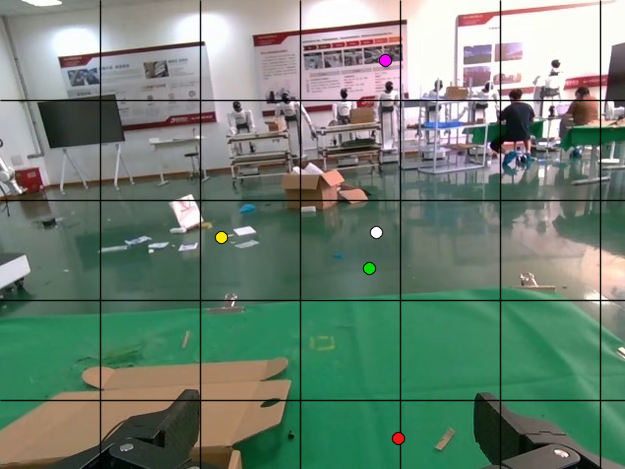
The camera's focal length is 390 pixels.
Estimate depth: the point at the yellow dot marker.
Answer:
4.02 m
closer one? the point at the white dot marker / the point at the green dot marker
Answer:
the point at the green dot marker
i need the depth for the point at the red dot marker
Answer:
0.43 m
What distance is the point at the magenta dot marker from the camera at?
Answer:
6.87 m
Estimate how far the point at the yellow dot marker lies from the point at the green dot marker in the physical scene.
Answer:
1.71 m
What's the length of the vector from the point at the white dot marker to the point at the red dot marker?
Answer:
3.51 m
